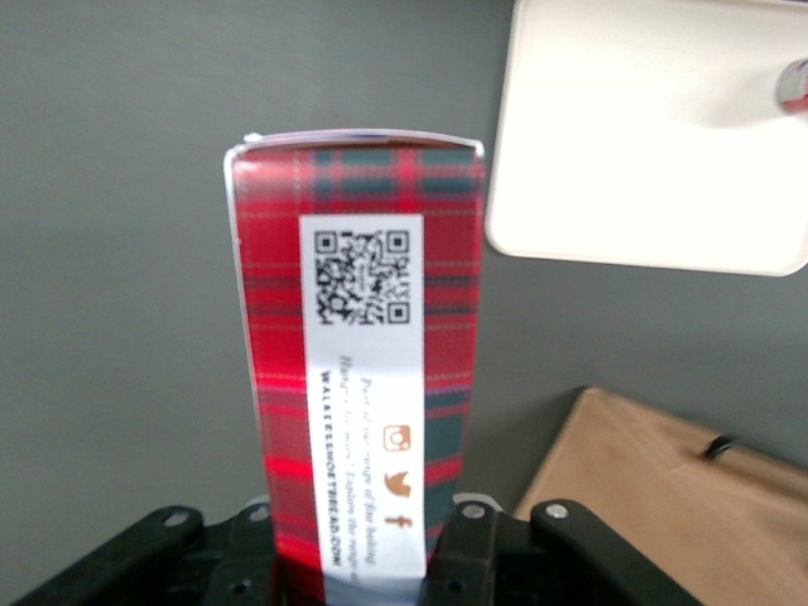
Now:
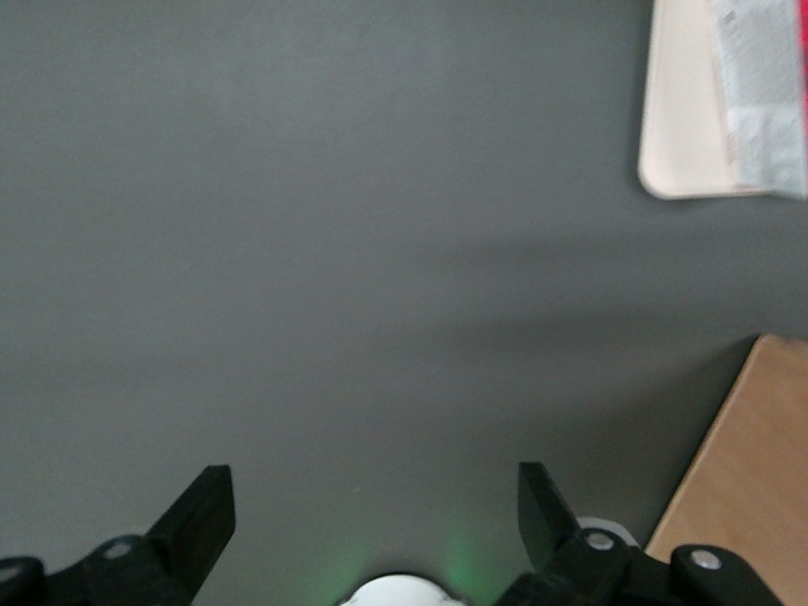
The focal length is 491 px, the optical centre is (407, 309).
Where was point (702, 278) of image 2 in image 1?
[542, 331]
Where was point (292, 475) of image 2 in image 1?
[135, 493]
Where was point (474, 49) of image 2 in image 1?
[345, 97]
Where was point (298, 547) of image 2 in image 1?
hidden
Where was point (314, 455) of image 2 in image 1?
[161, 473]
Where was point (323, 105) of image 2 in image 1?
[195, 127]
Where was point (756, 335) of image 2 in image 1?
[586, 386]
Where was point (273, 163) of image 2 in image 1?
[138, 176]
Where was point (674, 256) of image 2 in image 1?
[518, 309]
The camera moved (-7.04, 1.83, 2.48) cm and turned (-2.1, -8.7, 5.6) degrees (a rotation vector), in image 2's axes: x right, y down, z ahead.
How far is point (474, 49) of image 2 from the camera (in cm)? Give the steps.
Same point in image 1: (345, 97)
Lens distortion: small
Without the rotation = (345, 97) rotated by (2.1, 8.7, -5.6) degrees = (398, 81)
Disparity in x = 398 − 474 = -76 px
Pixels from centre = 398 − 407 = -9 px
Depth = (focal length × move right − pixels from centre × move ahead) / disparity = (491 × (-7.04) − (-9) × 2.48) / (-76) = (-3456.64 − (-22.32)) / (-76) = -3434.32 / (-76) = 45.2 cm
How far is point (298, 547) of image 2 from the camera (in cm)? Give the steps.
Same point in image 1: hidden, so can't triangulate
Estimated depth ≈ 66.3 cm
